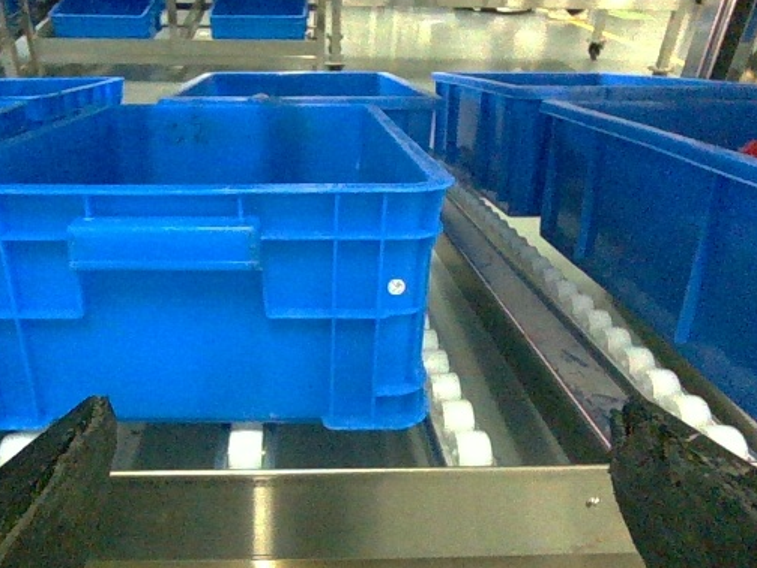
(1) how much further does the gripper need to advance to be level with the blue crate near x=197, y=256
Measure in inches.
Solution: 8.3 in forward.
(2) Does the blue crate near x=197, y=256 appear on the right-hand side relative to the gripper?
Solution: Nope.
